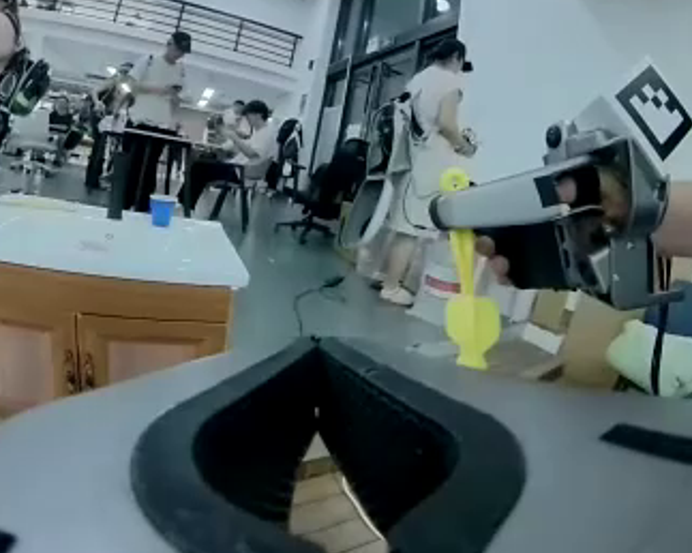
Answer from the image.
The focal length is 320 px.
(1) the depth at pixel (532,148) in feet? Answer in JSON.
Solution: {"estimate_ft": 6.8}
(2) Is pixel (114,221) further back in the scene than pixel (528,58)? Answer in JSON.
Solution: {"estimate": false}
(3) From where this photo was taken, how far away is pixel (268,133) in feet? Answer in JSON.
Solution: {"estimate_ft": 9.2}
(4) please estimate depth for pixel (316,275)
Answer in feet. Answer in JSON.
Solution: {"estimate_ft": 7.4}
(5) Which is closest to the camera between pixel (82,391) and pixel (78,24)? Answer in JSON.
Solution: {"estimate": "pixel (82,391)"}
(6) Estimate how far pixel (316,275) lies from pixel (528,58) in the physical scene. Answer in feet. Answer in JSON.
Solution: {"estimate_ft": 7.6}
